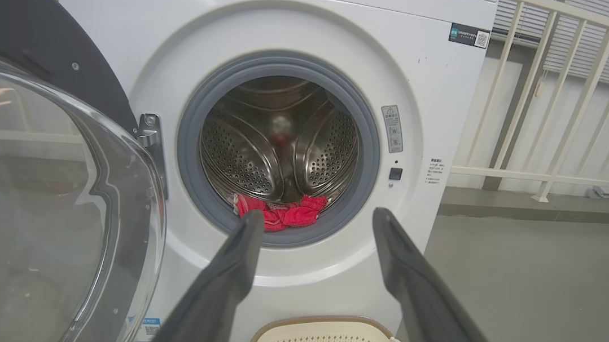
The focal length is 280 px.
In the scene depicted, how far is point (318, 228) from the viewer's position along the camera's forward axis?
0.512 meters

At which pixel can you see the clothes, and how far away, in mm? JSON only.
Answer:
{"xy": [283, 212], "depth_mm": 564}

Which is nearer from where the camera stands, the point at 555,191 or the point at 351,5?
the point at 351,5

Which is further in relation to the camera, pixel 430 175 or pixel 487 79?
pixel 487 79

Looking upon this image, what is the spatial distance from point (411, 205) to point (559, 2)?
140.9cm

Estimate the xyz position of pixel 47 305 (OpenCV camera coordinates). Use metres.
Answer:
(-0.263, 0.137, 0.270)

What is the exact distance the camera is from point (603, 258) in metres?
1.109

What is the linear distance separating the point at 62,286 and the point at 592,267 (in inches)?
66.84

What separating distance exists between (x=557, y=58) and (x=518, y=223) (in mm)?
886

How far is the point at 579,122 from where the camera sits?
136.8cm

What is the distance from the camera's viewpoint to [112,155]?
0.282m

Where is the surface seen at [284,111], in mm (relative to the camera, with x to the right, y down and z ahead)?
(-53, -162, 784)

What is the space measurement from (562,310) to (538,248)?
441 mm

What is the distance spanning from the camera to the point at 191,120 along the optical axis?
0.427 meters

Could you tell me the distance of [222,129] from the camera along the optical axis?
0.795 meters

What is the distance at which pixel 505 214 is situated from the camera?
4.719ft

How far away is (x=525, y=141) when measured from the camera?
154.1cm

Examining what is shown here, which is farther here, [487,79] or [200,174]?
[487,79]
